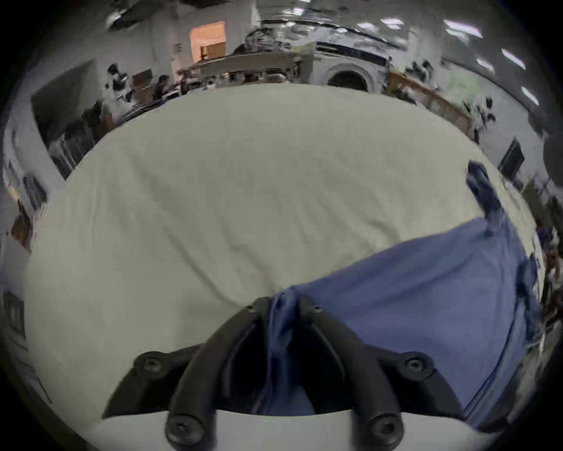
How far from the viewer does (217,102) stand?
0.363 meters

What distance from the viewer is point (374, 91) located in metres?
0.913

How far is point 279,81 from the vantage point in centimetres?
123.5

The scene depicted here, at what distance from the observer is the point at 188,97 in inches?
18.87

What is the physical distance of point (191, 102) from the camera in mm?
402

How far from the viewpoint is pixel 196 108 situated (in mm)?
349

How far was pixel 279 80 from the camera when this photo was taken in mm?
1231

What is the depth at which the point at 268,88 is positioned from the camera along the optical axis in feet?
1.513
